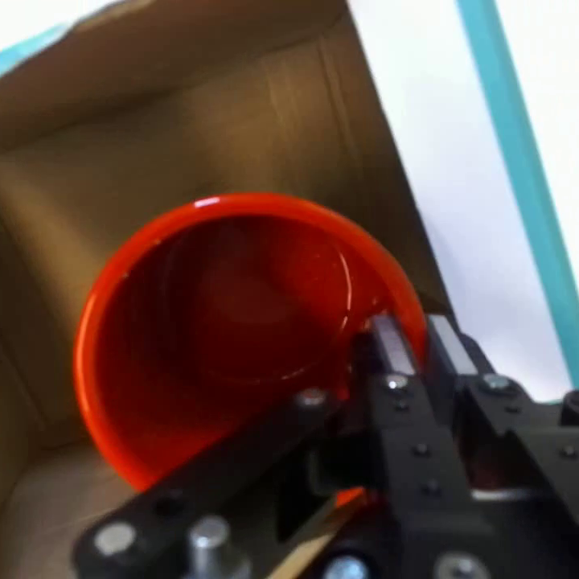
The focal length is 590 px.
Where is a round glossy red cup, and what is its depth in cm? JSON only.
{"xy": [239, 290], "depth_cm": 23.1}
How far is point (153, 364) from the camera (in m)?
0.209
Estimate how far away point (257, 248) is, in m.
0.228
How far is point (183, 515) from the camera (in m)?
0.089
